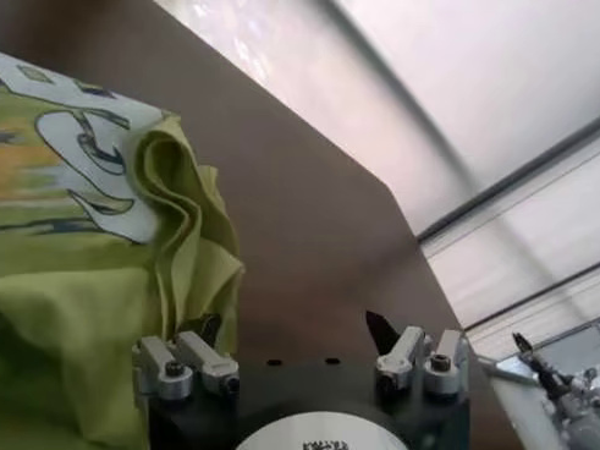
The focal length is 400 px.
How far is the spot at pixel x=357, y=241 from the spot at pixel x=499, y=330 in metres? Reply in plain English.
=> The actual distance between the spot at pixel x=357, y=241 and the spot at pixel x=499, y=330 is close to 1.718 m.
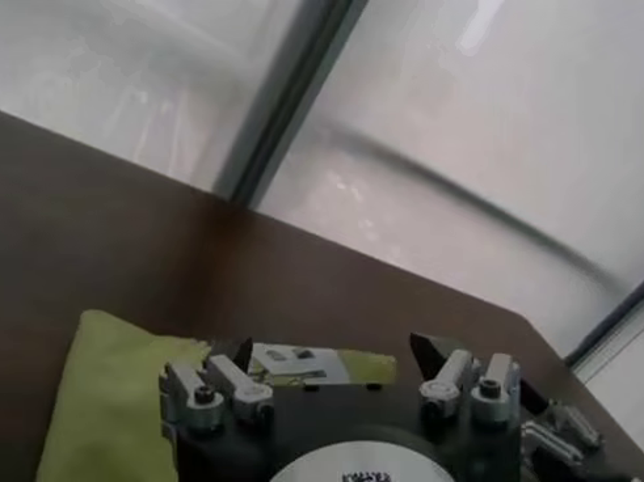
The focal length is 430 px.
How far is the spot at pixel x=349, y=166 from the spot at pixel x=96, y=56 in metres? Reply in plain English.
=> The actual distance between the spot at pixel x=349, y=166 and the spot at pixel x=96, y=56 is close to 0.465 m.
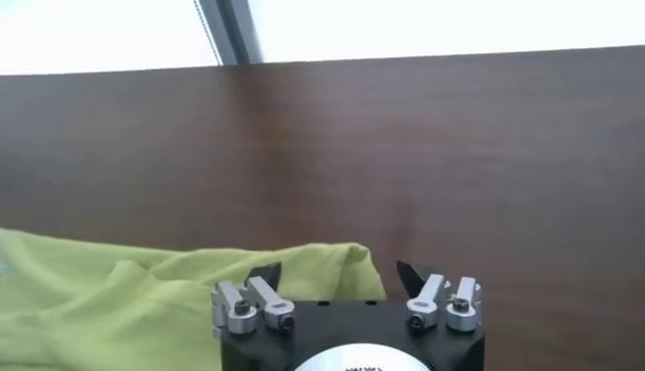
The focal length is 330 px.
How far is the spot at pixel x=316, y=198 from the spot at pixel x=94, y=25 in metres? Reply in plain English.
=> The actual distance between the spot at pixel x=316, y=198 and the spot at pixel x=94, y=25 is close to 0.738 m.
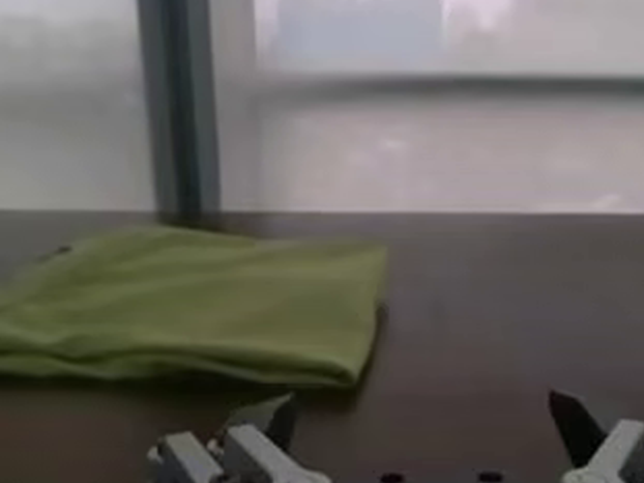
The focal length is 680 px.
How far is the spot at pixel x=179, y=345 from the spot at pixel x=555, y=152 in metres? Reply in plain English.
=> The actual distance between the spot at pixel x=179, y=345 and the spot at pixel x=555, y=152 is close to 0.681 m.
